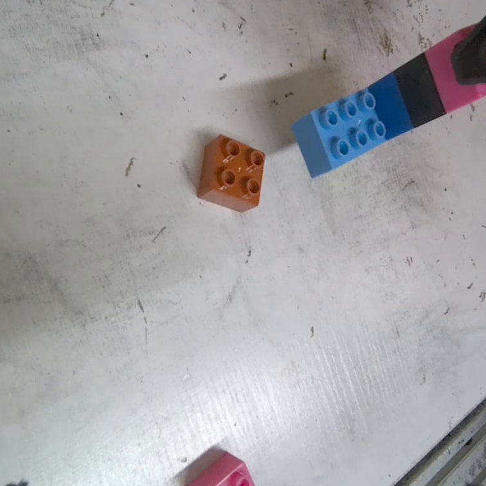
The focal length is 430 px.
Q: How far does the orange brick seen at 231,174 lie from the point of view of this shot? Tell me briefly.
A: That's 23.8 centimetres.
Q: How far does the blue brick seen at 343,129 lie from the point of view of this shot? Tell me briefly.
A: That's 24.9 centimetres.
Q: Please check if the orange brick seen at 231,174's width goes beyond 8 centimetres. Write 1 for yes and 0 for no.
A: 0
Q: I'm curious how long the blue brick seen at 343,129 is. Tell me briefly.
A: around 4.9 centimetres
